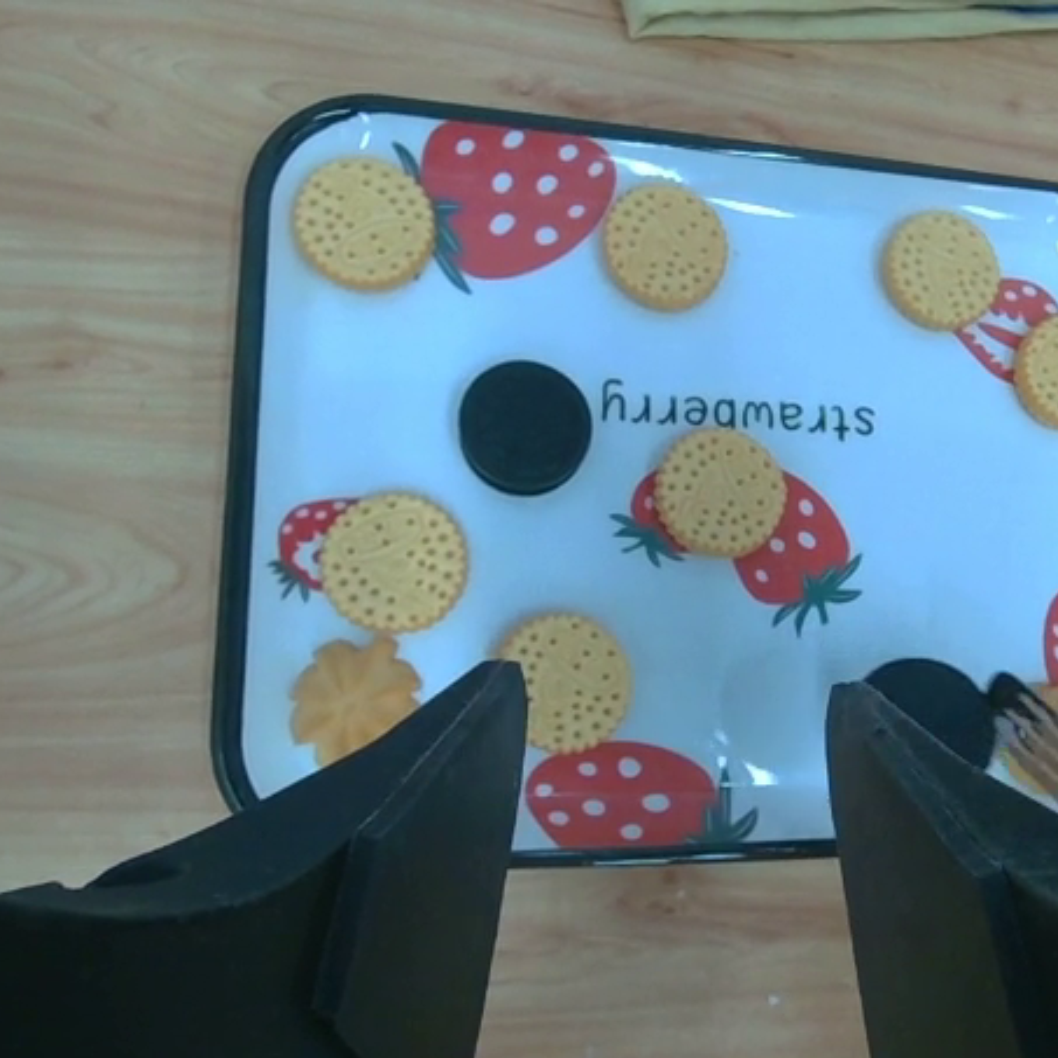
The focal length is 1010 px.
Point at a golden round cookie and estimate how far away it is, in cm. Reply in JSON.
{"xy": [395, 547], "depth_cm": 34.3}
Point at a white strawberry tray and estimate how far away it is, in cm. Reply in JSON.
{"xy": [965, 550], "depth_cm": 39.6}
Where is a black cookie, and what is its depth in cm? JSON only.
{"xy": [526, 414], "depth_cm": 36.0}
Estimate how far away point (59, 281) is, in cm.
33.7
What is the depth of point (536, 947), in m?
0.343
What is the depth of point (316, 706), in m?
0.332
